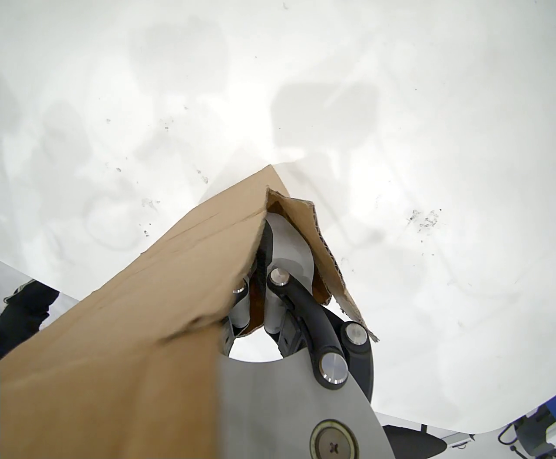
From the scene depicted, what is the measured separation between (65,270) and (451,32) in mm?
439

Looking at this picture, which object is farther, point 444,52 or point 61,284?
point 61,284

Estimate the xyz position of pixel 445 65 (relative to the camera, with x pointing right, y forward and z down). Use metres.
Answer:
(0.125, 0.120, -0.110)

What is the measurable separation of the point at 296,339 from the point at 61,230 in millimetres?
290

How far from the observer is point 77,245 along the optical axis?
244 millimetres

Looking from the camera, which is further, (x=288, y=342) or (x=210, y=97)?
(x=210, y=97)

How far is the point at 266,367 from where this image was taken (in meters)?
0.06

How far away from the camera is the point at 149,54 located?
0.480 ft

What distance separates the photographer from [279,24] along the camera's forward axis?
127mm

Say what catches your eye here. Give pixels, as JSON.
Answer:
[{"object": "brown carton", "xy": [143, 304]}]

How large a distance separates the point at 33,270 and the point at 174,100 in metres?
0.31

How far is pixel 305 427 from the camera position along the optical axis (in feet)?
0.16

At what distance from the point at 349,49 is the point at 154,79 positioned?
14.2 cm

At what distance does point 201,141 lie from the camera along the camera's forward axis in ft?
0.56

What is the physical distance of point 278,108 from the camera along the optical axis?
0.15m

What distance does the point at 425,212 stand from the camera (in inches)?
6.51

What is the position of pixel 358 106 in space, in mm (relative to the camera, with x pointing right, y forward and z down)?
(71, 141, -89)
